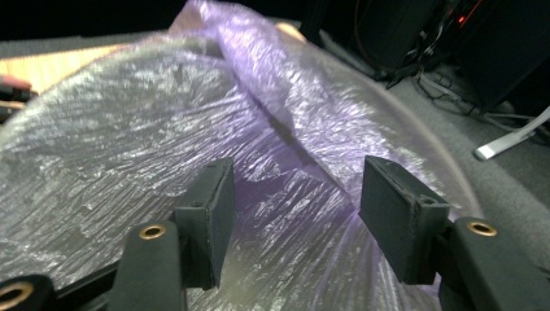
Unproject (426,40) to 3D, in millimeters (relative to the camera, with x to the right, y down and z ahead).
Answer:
(858, -649, 1584)

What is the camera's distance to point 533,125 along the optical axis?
146.5 centimetres

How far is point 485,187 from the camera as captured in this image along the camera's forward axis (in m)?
1.32

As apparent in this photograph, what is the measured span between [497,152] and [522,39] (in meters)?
0.54

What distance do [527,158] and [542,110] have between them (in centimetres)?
26.7

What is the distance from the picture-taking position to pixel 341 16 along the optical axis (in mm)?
1516

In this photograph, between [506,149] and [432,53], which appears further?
[432,53]

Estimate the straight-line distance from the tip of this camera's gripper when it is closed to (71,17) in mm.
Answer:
1279

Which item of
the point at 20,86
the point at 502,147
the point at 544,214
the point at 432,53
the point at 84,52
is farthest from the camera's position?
the point at 432,53

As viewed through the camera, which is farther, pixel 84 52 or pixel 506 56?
pixel 506 56

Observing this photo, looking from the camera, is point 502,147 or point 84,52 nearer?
point 84,52

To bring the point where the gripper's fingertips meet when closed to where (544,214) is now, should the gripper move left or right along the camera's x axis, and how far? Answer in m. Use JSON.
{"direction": "right", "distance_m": 1.222}

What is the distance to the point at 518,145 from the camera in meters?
1.53

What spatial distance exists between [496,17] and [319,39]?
91.7 cm

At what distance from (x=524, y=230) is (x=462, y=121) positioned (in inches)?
25.07

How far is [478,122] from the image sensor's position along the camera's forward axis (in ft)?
5.24

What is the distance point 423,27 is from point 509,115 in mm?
717

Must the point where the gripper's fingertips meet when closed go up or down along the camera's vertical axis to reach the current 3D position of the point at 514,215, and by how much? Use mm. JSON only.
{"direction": "down", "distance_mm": 263}

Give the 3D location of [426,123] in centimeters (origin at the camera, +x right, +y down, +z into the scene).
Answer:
(81.5, -17.1, 150.9)

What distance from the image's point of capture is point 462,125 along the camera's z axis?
1.56 meters

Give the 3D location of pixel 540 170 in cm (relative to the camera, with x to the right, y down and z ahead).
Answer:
(137.7, 7.8, 145.1)

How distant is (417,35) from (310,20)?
54.0 centimetres

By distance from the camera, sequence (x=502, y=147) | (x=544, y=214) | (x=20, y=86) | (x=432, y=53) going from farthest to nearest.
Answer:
(x=432, y=53) > (x=502, y=147) > (x=544, y=214) > (x=20, y=86)

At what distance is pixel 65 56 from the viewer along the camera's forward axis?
1.379ft

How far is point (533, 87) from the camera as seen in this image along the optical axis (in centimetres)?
146.6

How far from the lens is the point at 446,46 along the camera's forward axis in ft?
5.76

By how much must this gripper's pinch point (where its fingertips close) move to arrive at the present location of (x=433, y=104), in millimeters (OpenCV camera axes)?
(915, -303, 1513)
